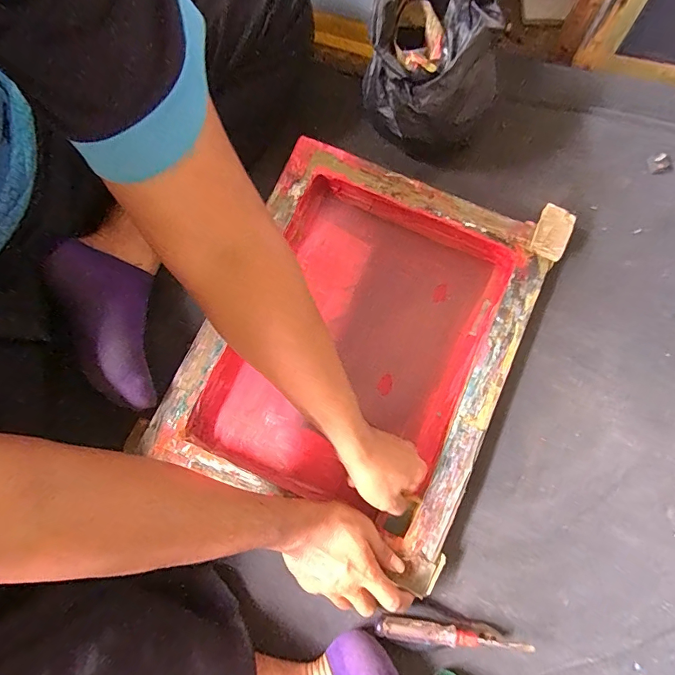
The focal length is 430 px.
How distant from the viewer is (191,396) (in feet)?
1.732

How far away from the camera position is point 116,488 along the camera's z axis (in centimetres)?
32.9

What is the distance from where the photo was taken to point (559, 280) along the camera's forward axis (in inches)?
23.44

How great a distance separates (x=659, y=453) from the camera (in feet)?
1.777

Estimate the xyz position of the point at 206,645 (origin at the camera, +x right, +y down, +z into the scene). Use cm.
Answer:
(-13.1, 30.7, 43.0)

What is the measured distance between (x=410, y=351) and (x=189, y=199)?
364 millimetres

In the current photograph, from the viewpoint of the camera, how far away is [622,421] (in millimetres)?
550

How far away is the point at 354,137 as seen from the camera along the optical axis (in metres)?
0.646

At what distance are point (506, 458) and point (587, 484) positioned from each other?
104 mm

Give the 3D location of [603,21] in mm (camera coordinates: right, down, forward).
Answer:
(439, -522, 711)

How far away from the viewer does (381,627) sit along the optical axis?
1.561 feet

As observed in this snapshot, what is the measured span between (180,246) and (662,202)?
0.655 metres

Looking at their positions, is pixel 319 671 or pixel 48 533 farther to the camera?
pixel 319 671

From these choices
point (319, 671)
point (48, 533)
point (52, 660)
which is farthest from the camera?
point (319, 671)

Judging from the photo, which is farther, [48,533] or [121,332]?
[121,332]

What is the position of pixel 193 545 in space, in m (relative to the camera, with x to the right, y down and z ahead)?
(-0.122, 0.177, 0.366)

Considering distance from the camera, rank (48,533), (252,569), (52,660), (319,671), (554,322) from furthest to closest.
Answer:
(554,322) → (252,569) → (319,671) → (52,660) → (48,533)

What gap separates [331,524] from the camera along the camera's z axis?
0.457 m

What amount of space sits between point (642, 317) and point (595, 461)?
0.207 m

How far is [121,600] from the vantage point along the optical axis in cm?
42.0

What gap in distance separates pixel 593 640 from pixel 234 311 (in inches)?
21.40

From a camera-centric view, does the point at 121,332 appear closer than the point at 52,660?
No

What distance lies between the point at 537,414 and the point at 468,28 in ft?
1.508
